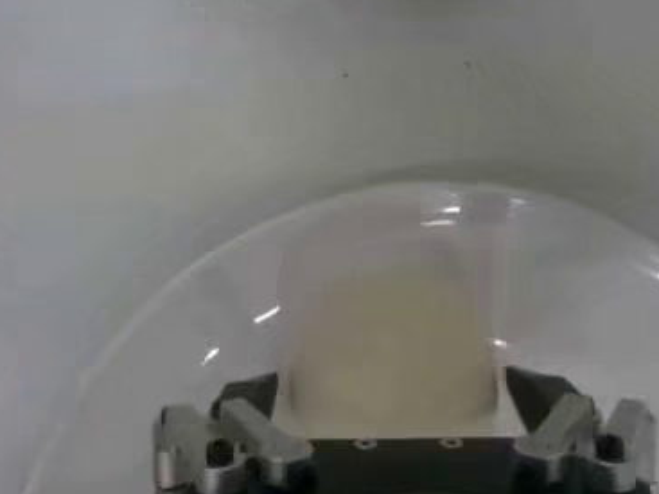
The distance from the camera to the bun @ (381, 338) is 9.1 inches.
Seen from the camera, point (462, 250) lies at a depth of 8.9 inches.
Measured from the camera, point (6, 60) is 9.6 inches away.
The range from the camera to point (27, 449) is 9.4 inches.
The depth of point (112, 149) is 9.5 inches.
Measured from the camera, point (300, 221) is 8.7 inches away.
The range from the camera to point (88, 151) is 9.5 inches.
